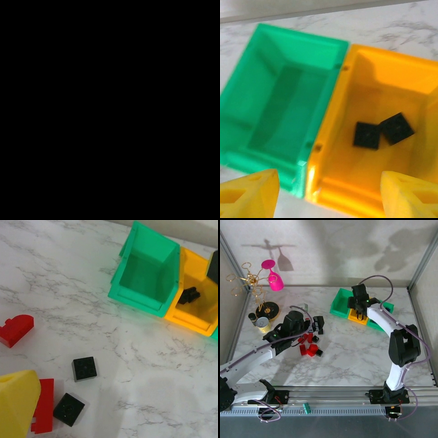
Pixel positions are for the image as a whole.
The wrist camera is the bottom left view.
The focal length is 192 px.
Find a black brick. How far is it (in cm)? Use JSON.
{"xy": [69, 408], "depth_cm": 25.9}
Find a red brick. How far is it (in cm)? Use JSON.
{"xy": [44, 404], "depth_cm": 23.9}
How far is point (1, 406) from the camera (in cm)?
6.6
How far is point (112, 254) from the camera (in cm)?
45.1
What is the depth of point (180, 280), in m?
0.384
